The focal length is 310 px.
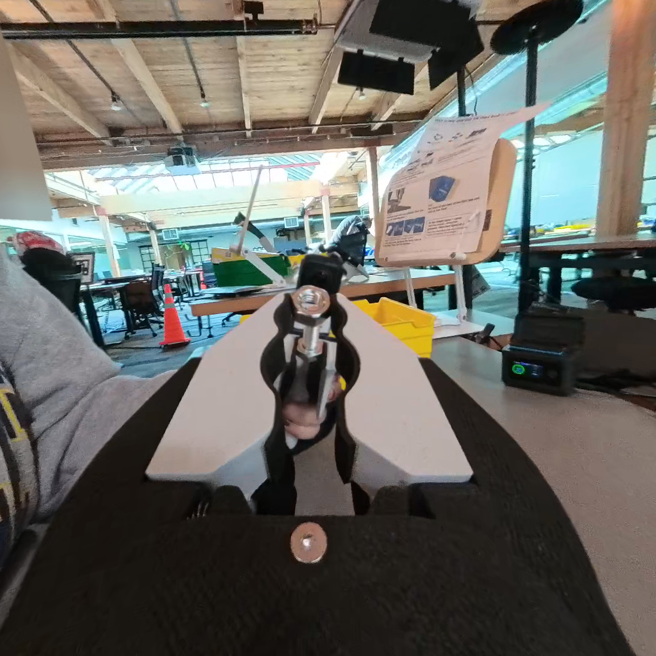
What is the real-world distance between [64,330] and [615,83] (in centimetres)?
336.1

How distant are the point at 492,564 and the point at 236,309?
2.622 feet

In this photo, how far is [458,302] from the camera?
2.355ft

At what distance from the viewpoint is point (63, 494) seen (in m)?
0.28

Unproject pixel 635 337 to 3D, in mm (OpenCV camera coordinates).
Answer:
(430, 13, 469)

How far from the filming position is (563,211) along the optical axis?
4.02 meters

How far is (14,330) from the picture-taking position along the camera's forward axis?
0.29 m

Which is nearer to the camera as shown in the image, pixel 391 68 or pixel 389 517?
pixel 389 517

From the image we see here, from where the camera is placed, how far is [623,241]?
1.53 metres

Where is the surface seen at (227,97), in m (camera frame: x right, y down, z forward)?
(-1.579, -3.565, 4.741)

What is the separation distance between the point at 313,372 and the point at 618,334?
0.49 metres

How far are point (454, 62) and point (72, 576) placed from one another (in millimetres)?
1080

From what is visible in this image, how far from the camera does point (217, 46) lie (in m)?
3.65

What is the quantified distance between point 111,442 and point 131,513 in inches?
0.76

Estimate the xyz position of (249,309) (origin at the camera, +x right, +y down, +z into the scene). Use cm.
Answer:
(-20.9, -4.9, 80.5)

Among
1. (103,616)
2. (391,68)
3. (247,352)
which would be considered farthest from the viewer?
(391,68)

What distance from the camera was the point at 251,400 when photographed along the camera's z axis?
0.08 meters

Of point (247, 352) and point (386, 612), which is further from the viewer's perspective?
point (247, 352)

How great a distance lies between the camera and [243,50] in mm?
3471

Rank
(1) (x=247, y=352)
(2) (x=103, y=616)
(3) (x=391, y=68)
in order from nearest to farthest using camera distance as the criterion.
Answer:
(2) (x=103, y=616) → (1) (x=247, y=352) → (3) (x=391, y=68)

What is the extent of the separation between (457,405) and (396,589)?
0.150ft

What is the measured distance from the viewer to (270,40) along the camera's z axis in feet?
12.19
